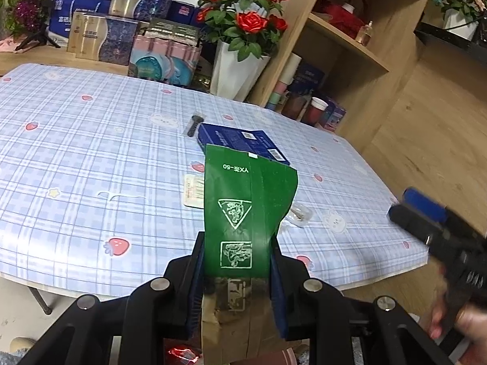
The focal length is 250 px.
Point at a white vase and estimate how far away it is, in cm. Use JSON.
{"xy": [240, 68], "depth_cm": 70.8}
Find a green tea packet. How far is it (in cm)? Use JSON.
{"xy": [246, 213], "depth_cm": 11.2}
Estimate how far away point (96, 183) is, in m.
0.306
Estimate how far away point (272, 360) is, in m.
0.384
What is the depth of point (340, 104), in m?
1.002
